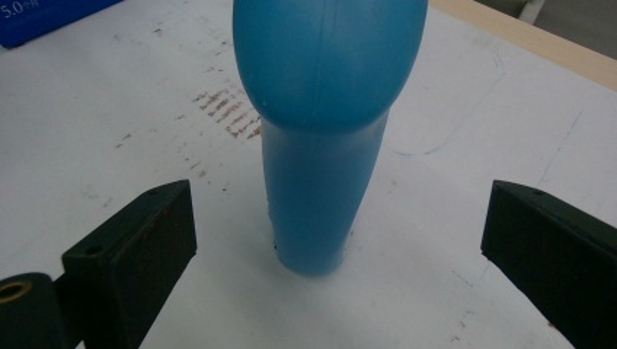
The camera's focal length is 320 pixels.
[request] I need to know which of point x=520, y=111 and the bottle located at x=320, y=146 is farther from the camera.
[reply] That's point x=520, y=111.
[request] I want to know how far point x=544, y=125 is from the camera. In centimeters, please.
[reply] Approximately 26.9 centimeters.
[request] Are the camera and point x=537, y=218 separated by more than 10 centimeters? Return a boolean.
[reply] False
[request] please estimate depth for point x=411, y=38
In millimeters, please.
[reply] It's about 78 millimeters away.
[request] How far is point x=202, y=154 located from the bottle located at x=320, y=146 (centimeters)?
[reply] That's roughly 18.1 centimeters.
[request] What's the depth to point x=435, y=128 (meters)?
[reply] It's roughly 0.265 meters from the lens.
